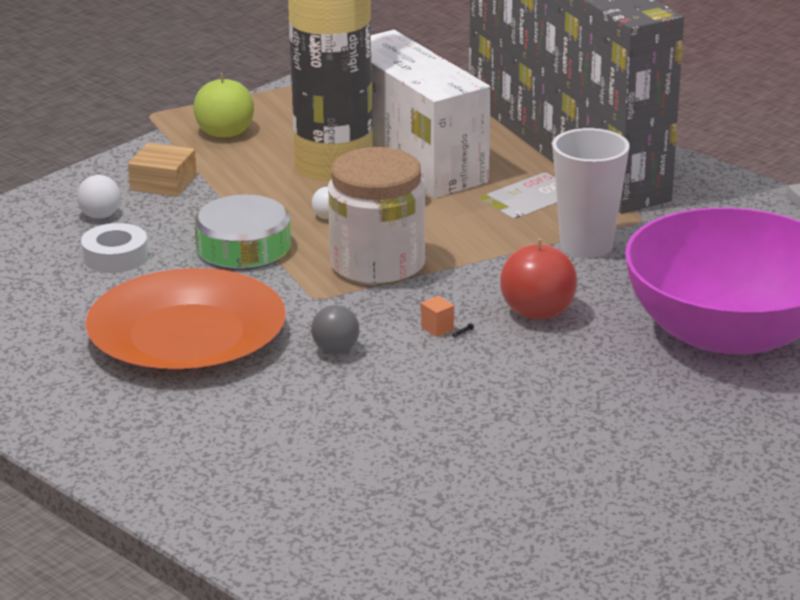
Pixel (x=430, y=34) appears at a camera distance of 4.67 metres.
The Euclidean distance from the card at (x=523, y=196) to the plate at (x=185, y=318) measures 0.37 metres.
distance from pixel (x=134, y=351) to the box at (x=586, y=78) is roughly 0.51 metres
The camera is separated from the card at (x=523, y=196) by 1.89 metres.
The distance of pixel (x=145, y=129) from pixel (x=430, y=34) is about 0.79 metres.
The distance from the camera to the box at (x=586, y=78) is 1.86 metres.
